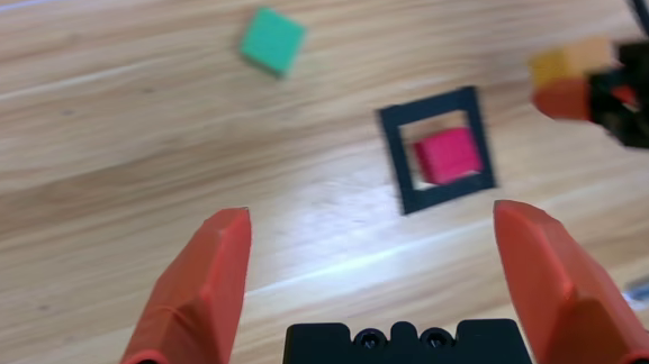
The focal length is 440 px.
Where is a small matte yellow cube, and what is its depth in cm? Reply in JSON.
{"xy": [586, 56], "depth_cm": 31.1}
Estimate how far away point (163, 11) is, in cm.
37.2
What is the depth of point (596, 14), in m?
0.435
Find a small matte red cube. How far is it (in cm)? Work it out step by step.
Position in the image: (449, 155)
Endpoints: (419, 167), (475, 146)
Size in pixels = √((475 − 419)² + (167 − 146)²) = 60 px
Real size ≈ 5.3 cm
Depth = focal length × real size ÷ size in pixels = 440 × 5.3 ÷ 60 = 38.9 cm
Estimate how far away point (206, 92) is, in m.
0.383
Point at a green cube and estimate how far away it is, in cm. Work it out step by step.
Position in the image: (273, 39)
Endpoints: (249, 28), (297, 54)
Size in pixels = √((297 − 249)² + (54 − 28)²) = 55 px
Real size ≈ 4.3 cm
Depth = focal length × real size ÷ size in pixels = 440 × 4.3 ÷ 55 = 34.4 cm
